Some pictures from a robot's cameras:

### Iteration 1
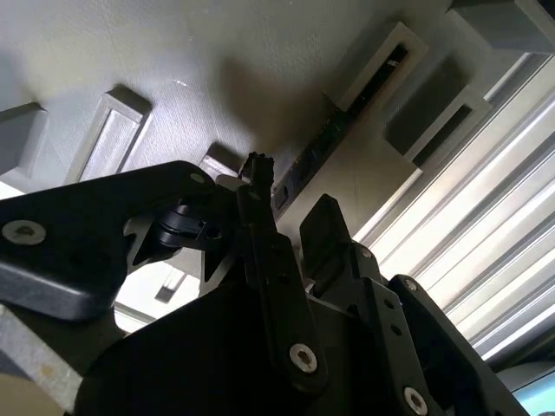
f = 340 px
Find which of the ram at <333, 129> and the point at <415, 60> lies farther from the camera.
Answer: The ram at <333, 129>.

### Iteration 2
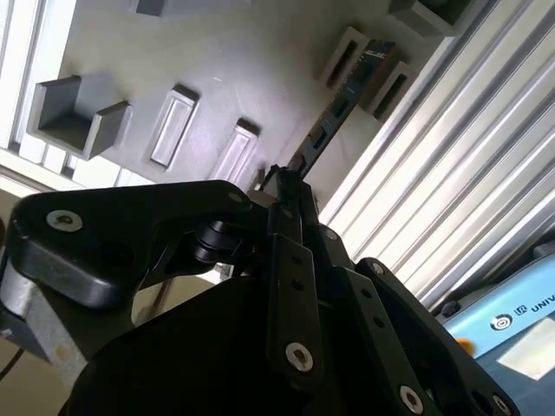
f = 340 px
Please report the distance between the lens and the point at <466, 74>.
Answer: About 22.9 centimeters.
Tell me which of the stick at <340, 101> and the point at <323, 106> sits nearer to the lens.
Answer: The stick at <340, 101>.
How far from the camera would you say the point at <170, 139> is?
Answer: About 23.8 centimeters.
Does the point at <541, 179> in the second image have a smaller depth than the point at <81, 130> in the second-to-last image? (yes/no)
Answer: No.
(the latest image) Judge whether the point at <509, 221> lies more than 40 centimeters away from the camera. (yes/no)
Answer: No.
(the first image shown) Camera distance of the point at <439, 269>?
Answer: About 20.7 centimeters.
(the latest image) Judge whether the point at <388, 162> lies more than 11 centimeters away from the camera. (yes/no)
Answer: Yes.
